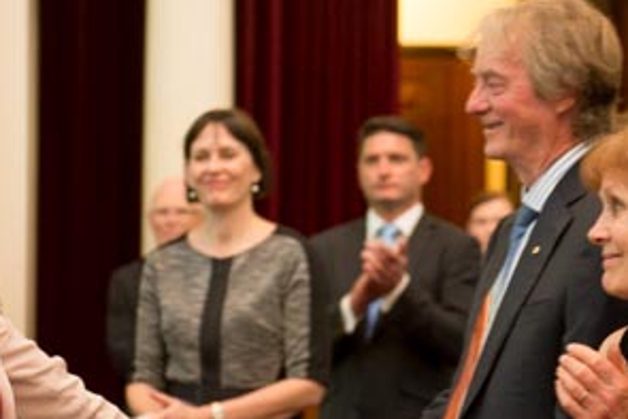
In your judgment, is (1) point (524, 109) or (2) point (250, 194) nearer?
(1) point (524, 109)

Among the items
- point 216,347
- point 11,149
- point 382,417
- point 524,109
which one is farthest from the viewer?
point 11,149

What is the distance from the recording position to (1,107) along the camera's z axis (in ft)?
22.7

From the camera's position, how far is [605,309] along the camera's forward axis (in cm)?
251

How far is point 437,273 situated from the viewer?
5385mm

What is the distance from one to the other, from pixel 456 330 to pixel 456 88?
203 inches

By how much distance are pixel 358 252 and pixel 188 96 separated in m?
1.62

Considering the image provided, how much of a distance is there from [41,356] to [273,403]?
51.7 inches

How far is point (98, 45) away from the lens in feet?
26.5

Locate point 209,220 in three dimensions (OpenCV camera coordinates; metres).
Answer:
(-0.29, 0.03, 4.61)

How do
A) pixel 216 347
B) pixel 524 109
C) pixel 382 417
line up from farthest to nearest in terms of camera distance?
pixel 382 417 → pixel 216 347 → pixel 524 109

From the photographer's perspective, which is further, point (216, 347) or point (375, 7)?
point (375, 7)

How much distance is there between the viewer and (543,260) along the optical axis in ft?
8.62

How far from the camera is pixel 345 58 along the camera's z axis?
7.90 meters

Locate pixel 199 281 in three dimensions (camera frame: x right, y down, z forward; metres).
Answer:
(-0.31, 0.19, 4.47)

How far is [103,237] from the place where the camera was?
26.5 ft

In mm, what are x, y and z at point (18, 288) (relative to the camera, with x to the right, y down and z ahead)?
(-1212, 322, 6843)

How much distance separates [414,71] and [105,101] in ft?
8.53

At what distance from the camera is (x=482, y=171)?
10001 mm

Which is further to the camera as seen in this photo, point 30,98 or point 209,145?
point 30,98

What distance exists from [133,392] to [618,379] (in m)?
2.64

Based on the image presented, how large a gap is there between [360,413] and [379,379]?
0.13m

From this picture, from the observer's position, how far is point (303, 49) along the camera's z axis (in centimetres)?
788
